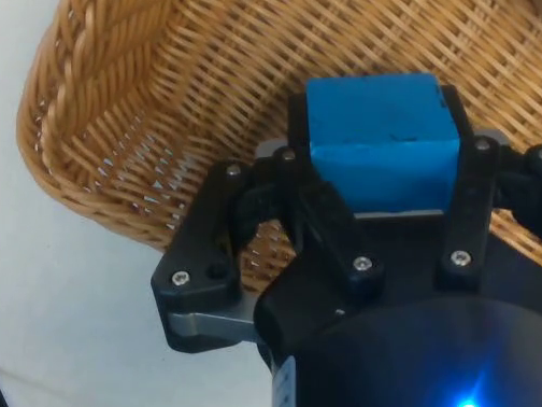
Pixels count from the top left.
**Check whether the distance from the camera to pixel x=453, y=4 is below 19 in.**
Yes.

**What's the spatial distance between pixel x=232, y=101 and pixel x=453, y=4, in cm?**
10.0 cm.

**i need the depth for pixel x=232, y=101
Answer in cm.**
28.9 cm.

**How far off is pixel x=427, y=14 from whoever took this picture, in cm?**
25.9 cm.

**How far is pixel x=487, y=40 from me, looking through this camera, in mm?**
262 mm.

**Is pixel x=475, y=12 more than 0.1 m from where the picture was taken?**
Yes.

